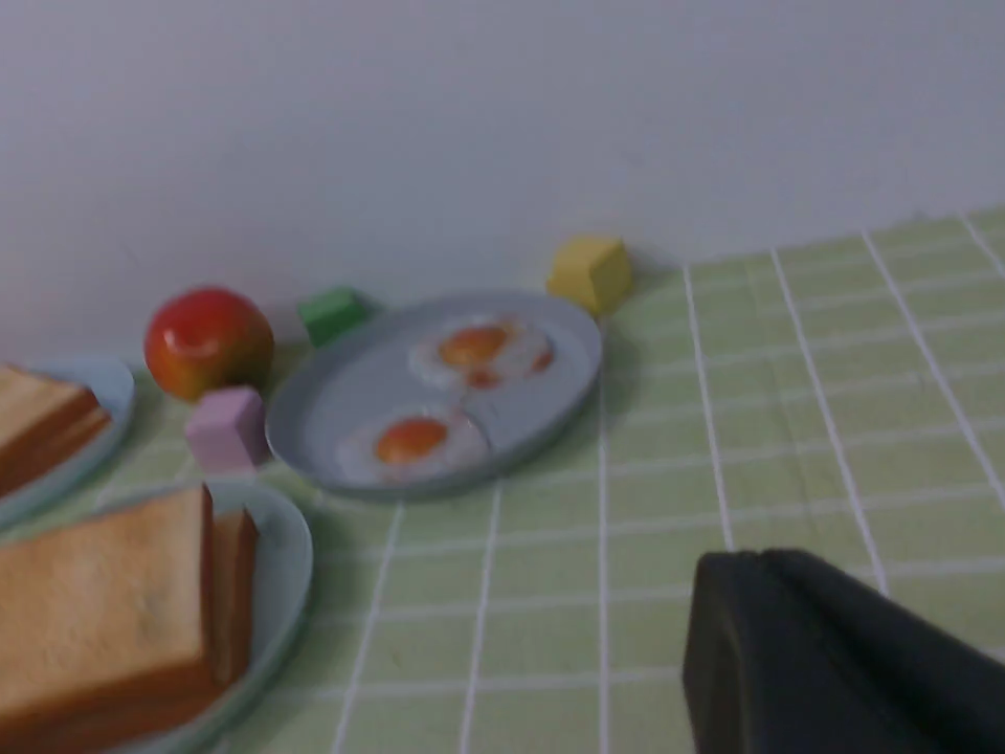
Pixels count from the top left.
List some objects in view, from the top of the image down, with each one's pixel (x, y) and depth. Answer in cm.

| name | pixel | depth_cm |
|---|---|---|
| yellow cube | [593, 272] | 53.2 |
| green cube | [326, 316] | 59.2 |
| red apple | [201, 340] | 55.7 |
| fried egg | [487, 352] | 53.7 |
| gray plate | [365, 375] | 56.6 |
| pink cube | [225, 431] | 51.3 |
| fried egg | [407, 446] | 48.2 |
| gray plate | [284, 554] | 44.3 |

